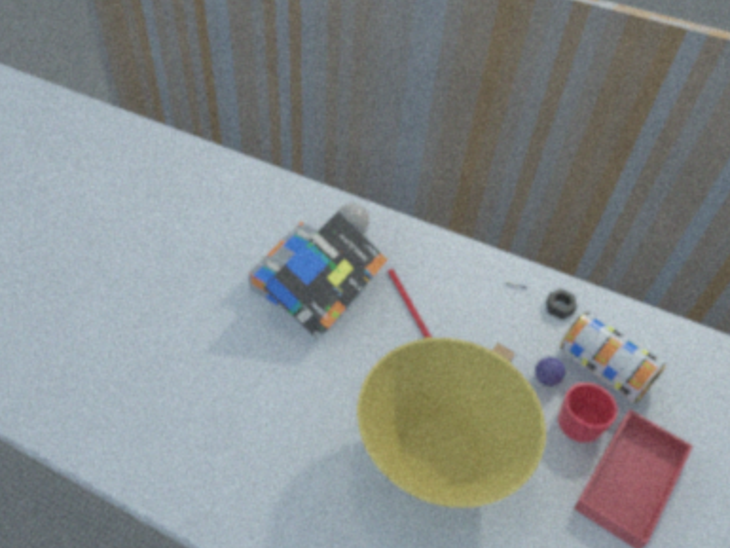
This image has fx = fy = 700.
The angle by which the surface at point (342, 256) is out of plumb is 64 degrees.
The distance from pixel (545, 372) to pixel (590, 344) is 7cm.
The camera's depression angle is 51 degrees.
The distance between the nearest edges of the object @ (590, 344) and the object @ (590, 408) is 3cm.
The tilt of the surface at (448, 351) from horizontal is 66 degrees.
